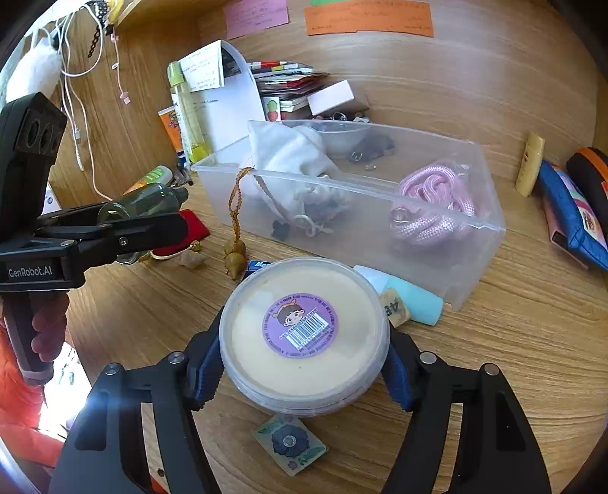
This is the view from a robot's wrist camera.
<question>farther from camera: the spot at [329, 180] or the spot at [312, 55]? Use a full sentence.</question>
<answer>As for the spot at [329, 180] and the spot at [312, 55], the farther away is the spot at [312, 55].</answer>
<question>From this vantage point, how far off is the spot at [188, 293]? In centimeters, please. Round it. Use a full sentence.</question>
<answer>The camera is separated from the spot at [188, 293] by 19 cm.</answer>
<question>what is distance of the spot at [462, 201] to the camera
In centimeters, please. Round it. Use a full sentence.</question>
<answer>The distance from the camera to the spot at [462, 201] is 16 cm.</answer>
